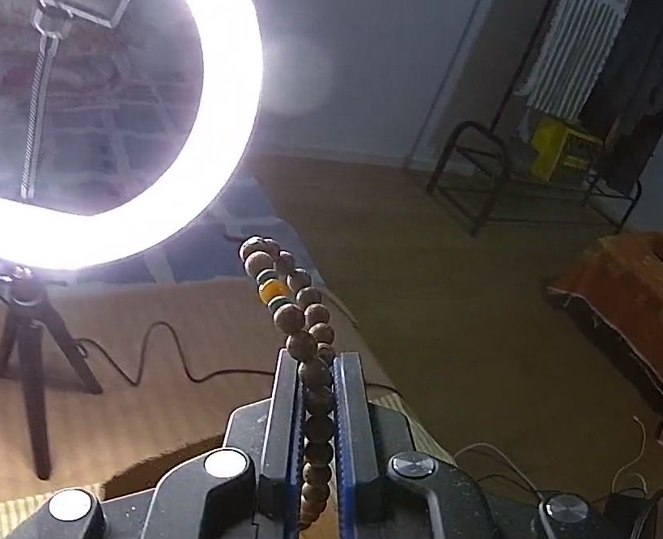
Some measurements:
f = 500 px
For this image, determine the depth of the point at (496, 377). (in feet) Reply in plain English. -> Along the camera's viewing axis, the point at (496, 377) is 4.1ft out.
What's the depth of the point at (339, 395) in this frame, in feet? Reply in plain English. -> From the look of it, the point at (339, 395) is 0.4ft from the camera.
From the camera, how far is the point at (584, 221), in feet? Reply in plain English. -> The estimated depth of the point at (584, 221) from the camera is 8.6ft.
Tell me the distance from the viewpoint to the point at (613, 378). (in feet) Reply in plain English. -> The distance from the camera to the point at (613, 378) is 4.7ft.
